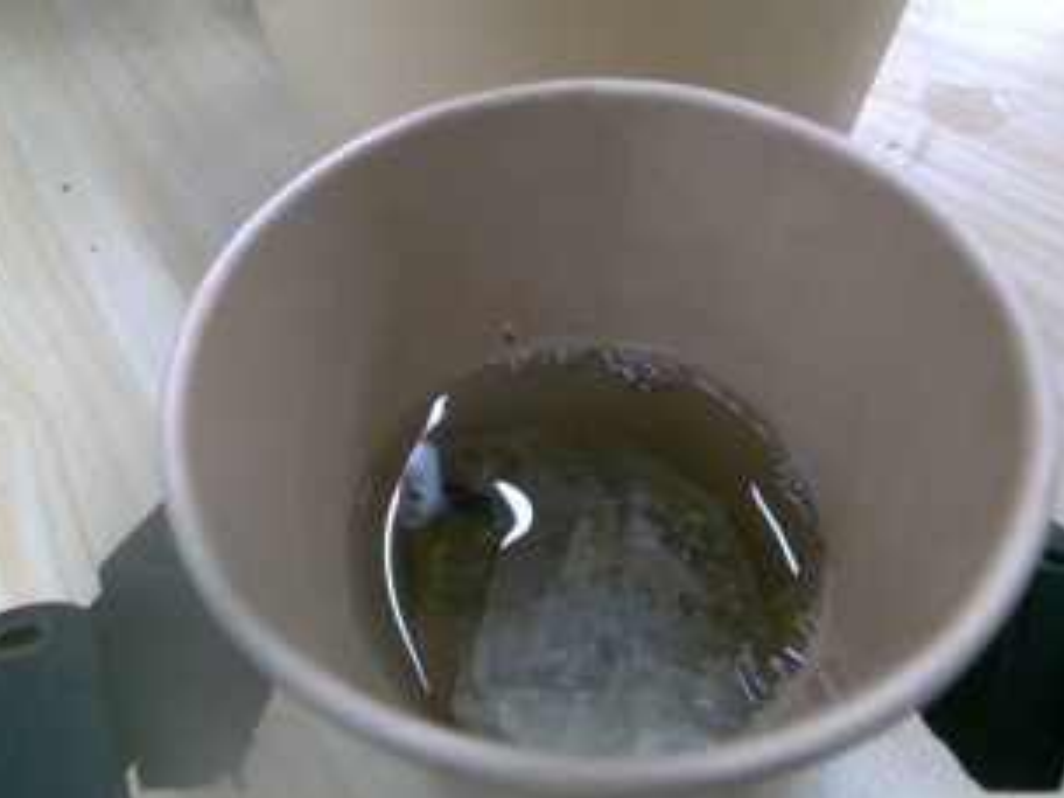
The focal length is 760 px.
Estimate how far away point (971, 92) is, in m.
0.208
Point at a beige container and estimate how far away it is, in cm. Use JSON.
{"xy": [376, 57], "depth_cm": 13.4}
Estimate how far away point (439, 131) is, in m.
0.074
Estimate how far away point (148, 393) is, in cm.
17.2
